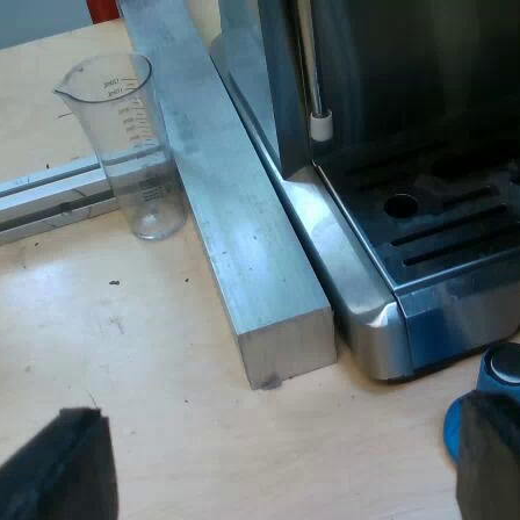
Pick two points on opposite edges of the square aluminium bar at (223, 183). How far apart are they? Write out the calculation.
True span ≈ 5.0 cm
Endpoints: (187, 196), (264, 170)
Span in the image = sqrt((264 - 187)^2 + (196 - 170)^2) = 81 px
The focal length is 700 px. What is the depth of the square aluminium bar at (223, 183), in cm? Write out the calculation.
Depth = focal length * true span / span in the image = 700 * 5.0 / 81 = 43.2 cm
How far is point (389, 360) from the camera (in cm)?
35.9
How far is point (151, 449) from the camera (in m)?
0.38
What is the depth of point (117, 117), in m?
0.40
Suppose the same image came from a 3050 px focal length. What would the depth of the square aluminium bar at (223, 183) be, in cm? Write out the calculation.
Depth = focal length * true span / span in the image = 3050 * 5.0 / 81 = 188.3 cm
